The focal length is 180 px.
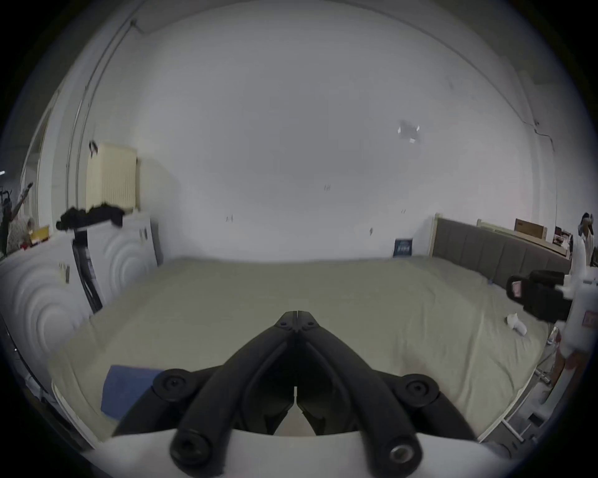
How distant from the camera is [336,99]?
0.98 meters

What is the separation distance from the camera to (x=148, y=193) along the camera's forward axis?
1021mm

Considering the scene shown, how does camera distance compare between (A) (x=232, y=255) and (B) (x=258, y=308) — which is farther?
(A) (x=232, y=255)

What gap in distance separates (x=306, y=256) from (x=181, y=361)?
0.95 meters

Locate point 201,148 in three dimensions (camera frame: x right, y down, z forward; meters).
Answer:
(-0.682, -0.636, 1.002)

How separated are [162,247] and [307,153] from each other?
1.29m

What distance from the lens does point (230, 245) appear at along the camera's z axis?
44.93 inches

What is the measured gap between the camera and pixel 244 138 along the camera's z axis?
3.320 feet

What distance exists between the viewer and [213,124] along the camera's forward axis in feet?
3.19

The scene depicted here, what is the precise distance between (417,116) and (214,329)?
1918mm

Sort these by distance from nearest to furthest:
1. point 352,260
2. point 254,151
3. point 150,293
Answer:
point 150,293
point 254,151
point 352,260

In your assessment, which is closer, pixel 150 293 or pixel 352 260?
pixel 150 293

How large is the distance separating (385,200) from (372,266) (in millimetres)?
478

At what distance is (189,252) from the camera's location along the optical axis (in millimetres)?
1132

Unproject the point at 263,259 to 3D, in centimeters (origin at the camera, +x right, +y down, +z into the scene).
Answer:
(-24.1, 13.2, 117.1)

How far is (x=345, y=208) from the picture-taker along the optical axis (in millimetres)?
1142

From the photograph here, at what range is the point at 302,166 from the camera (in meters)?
1.07

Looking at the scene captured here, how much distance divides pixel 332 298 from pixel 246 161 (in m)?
0.96

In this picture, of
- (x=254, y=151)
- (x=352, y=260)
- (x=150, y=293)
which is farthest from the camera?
(x=352, y=260)

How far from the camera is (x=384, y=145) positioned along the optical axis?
3.506 feet

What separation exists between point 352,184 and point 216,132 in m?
1.00

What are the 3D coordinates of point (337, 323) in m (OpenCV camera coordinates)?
(0.133, 0.292, 0.563)

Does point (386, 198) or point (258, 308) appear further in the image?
point (386, 198)
